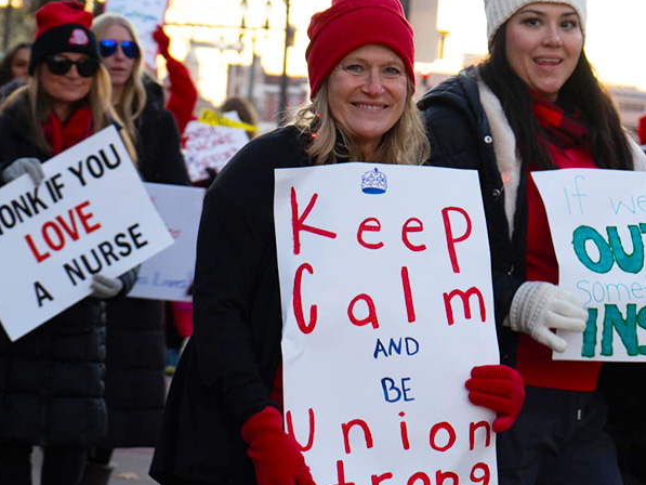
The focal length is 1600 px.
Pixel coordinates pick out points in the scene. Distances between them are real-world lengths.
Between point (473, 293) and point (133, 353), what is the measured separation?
2555 millimetres

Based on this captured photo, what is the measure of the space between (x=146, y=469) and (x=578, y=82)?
3.87m

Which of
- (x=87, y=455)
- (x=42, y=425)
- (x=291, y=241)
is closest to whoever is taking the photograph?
(x=291, y=241)

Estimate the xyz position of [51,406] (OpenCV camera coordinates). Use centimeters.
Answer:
(-83, 50, 494)

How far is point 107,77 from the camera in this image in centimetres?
525

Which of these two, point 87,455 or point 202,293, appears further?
point 87,455

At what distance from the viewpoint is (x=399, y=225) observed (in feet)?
10.2

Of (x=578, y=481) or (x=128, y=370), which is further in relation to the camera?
(x=128, y=370)

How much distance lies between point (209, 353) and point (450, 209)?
0.58 m

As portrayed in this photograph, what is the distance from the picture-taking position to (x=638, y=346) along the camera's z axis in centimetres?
364

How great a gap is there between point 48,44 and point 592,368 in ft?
7.19

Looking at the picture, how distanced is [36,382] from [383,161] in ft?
6.81

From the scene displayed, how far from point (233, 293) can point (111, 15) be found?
3.13m

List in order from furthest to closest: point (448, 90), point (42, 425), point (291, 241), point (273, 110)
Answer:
point (273, 110)
point (42, 425)
point (448, 90)
point (291, 241)

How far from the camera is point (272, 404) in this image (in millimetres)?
2934

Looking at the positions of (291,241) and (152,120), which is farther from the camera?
(152,120)

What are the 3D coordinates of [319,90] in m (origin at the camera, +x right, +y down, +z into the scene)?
(-0.01, -0.30, 3.19)

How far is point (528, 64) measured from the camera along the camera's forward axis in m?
3.74

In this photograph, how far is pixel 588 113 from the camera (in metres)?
3.87

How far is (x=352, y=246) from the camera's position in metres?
3.05

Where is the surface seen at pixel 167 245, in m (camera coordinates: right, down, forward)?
(-0.49, 0.01, 5.10)

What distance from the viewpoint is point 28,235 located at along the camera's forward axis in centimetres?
503

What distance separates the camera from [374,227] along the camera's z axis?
307 centimetres
